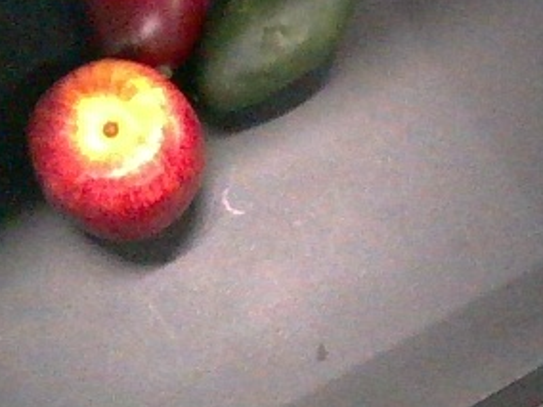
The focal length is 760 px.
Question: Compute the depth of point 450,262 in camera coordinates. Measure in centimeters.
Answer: 34.4 cm

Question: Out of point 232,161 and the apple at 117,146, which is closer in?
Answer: the apple at 117,146

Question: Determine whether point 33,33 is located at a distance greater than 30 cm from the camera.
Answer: yep

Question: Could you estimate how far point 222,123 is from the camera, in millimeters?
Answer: 359 mm

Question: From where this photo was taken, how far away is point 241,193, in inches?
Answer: 13.8 in

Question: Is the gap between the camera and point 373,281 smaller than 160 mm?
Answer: nope

